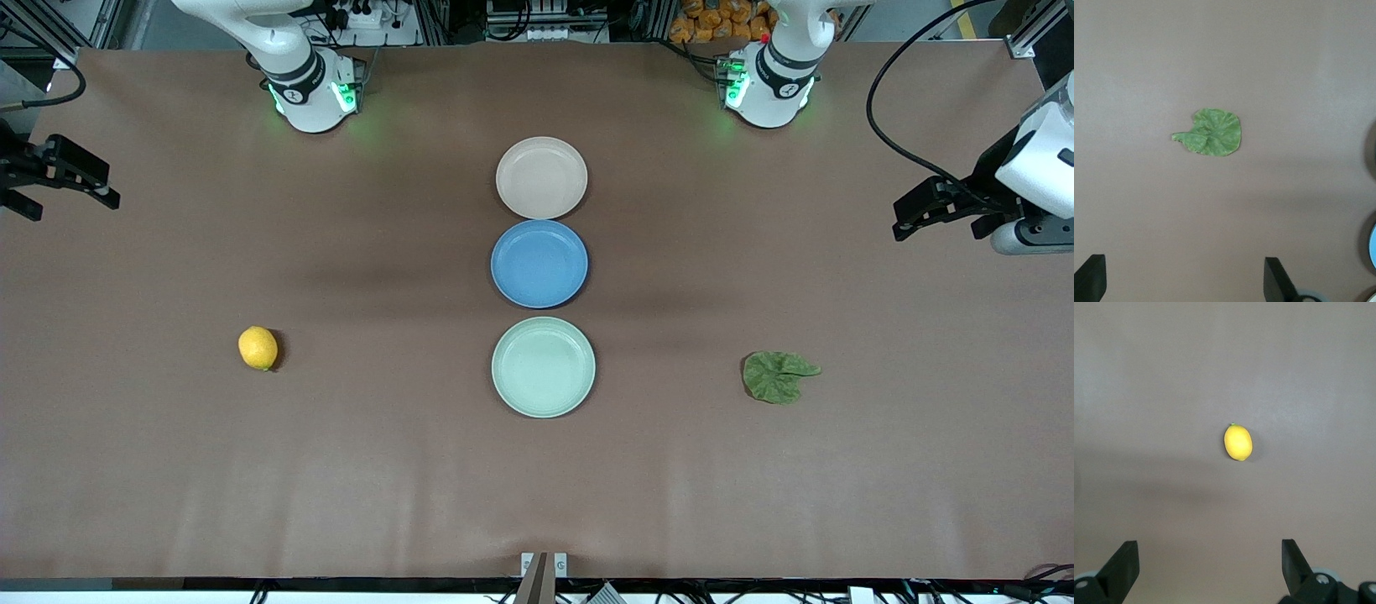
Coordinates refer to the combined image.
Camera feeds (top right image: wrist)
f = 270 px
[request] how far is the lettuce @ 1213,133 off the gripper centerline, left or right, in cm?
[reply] right by 3.3
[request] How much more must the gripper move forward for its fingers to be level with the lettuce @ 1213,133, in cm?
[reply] 43.7
